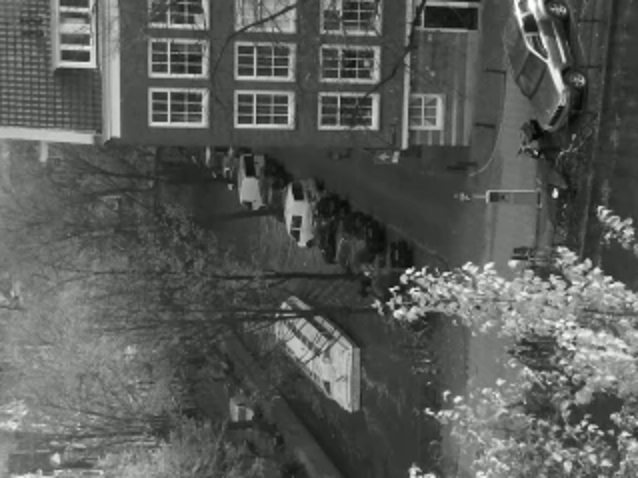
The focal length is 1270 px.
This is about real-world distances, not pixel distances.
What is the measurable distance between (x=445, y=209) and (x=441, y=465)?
278 inches

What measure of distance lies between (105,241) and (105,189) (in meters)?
2.70

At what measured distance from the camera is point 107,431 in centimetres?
5201

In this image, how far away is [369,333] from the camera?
39505mm

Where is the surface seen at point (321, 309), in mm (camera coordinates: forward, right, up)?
(40104, 70, -2210)

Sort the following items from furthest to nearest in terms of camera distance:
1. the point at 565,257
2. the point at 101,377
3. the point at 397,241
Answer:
1. the point at 101,377
2. the point at 397,241
3. the point at 565,257

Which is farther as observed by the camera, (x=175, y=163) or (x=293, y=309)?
(x=175, y=163)

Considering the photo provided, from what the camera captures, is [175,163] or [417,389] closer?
[417,389]

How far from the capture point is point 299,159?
4597 cm

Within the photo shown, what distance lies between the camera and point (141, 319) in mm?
43318

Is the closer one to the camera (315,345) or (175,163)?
(315,345)

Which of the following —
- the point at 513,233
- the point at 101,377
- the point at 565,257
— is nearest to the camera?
the point at 565,257

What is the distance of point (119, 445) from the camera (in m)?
53.7

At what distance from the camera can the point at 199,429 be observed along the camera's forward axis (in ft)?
159

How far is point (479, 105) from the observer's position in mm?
33460

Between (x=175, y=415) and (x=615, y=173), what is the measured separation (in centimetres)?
2837

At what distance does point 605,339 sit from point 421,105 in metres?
16.5

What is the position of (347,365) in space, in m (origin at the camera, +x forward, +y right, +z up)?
(39.73, 0.88, -3.95)

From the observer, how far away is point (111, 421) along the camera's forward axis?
51649 mm

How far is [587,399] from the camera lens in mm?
20112

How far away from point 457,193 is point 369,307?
5.68m

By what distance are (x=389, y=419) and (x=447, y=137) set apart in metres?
9.23

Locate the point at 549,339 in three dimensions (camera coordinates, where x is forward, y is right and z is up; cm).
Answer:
(2456, 449, -195)
